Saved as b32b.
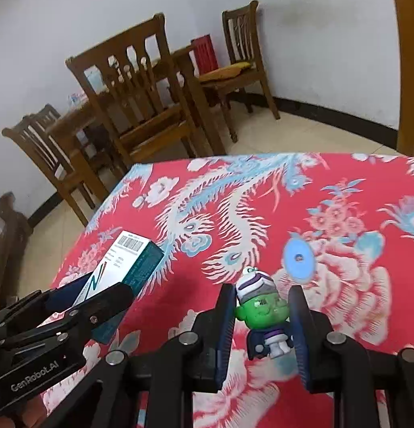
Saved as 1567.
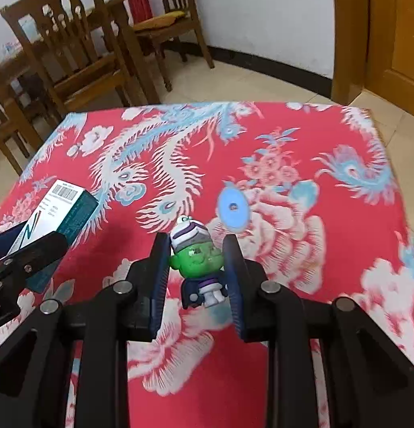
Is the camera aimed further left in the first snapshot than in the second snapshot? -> yes
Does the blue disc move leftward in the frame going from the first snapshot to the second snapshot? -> yes
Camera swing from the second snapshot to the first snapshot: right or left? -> left
